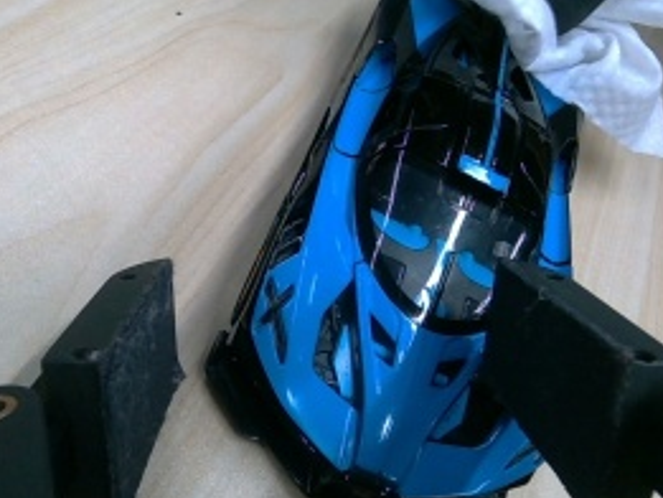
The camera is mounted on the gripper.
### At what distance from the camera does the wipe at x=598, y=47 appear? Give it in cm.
roughly 16.4 cm

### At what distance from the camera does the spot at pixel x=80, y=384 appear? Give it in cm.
roughly 5.8 cm

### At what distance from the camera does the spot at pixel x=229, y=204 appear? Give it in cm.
roughly 13.2 cm

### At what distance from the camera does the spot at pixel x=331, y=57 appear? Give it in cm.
roughly 17.5 cm

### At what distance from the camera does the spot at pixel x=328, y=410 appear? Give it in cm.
roughly 8.6 cm

